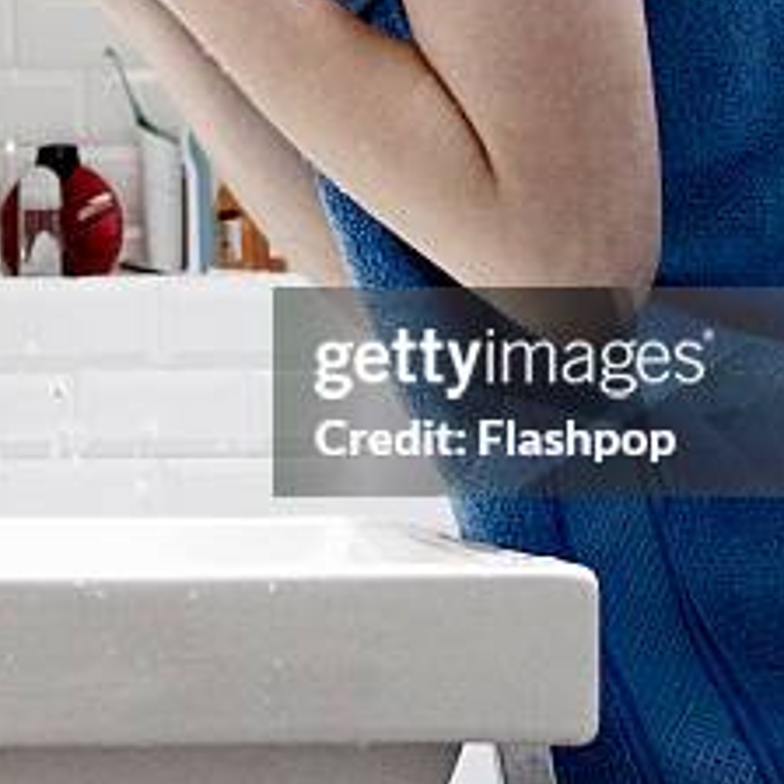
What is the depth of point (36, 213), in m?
2.795
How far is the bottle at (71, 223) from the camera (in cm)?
279.5
